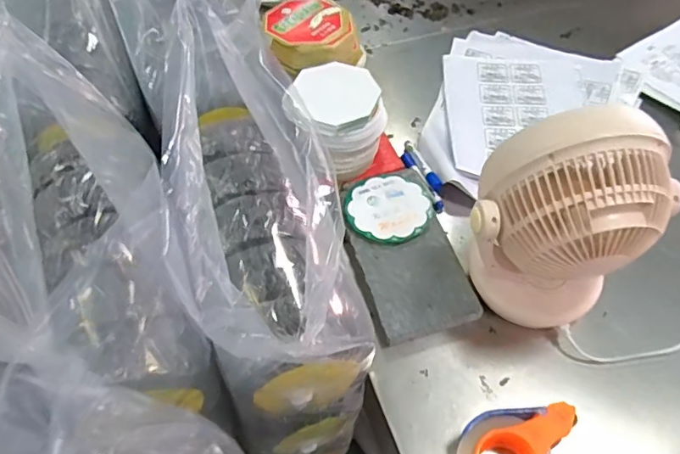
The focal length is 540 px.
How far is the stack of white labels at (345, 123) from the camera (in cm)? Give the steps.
Edge pixels: (307, 68), (358, 176)
Real size across the line of sight ≈ 19.9 cm
Size in the image = √((358 - 307)² + (176 - 68)²) = 119 px
Depth = focal length · real size / size in the image = 540 · 19.9 / 119 = 90.3 cm
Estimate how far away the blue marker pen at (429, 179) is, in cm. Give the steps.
Edge pixels: (404, 150), (444, 209)
Real size across the line of sight ≈ 12.5 cm
Size in the image = √((444 - 404)² + (209 - 150)²) = 71 px
Depth = focal length · real size / size in the image = 540 · 12.5 / 71 = 95.1 cm
